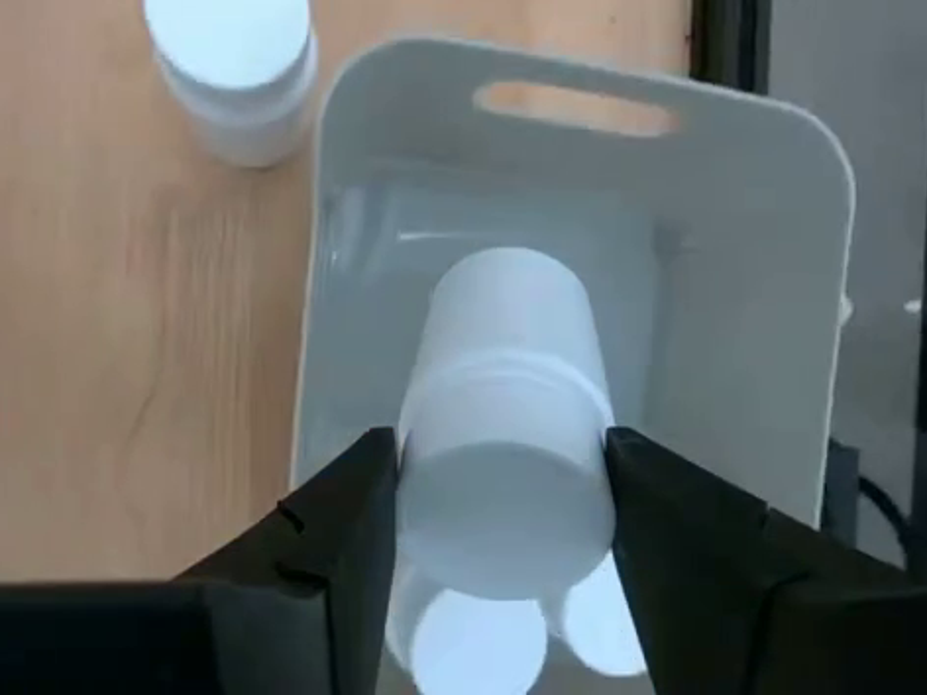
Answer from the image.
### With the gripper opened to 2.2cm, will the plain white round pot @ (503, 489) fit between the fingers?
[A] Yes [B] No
[B]

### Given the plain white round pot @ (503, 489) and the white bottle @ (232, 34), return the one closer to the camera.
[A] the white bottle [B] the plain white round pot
[B]

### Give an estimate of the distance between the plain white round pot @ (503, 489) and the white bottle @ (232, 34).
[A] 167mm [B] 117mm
[B]

